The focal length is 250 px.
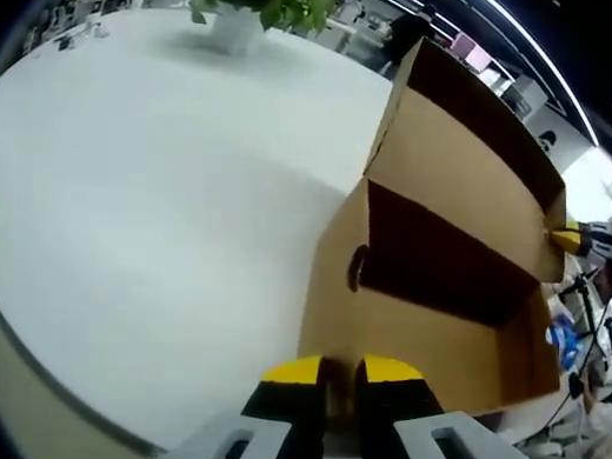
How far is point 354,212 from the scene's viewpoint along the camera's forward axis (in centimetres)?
15.8

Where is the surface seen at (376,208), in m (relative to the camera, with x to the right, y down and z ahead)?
(0.053, -0.016, 0.184)

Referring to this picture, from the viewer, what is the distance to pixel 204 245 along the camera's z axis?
0.194m

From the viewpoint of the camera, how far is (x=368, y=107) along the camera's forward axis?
53.8 centimetres

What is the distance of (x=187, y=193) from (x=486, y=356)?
1.235ft

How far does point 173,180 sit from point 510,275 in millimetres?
381

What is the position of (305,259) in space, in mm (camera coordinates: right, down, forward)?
(-1, 27, 223)

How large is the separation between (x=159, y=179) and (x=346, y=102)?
0.432 meters

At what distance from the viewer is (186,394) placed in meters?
0.124

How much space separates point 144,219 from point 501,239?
34.7 centimetres

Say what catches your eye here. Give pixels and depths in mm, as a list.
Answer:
- brown cardboard shoe box (430, 330): 209 mm
- round white table (135, 203): 189 mm

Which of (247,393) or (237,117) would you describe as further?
(237,117)

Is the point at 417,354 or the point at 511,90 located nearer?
the point at 417,354

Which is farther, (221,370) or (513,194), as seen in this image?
(513,194)

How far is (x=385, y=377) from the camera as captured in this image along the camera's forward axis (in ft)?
0.254

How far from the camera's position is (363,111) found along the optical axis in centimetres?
50.3

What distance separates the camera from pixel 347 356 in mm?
99

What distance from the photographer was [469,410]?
0.162m
